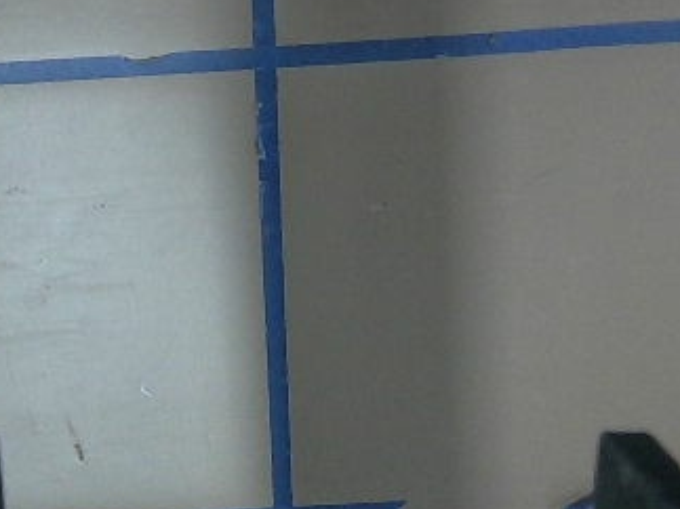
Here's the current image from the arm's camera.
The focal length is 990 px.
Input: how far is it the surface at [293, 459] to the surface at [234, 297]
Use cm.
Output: 9.5 cm
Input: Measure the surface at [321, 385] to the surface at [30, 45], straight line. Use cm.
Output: 21.6 cm
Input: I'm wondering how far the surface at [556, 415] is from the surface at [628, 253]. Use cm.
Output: 9.1 cm
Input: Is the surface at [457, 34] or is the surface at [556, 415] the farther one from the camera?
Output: the surface at [556, 415]
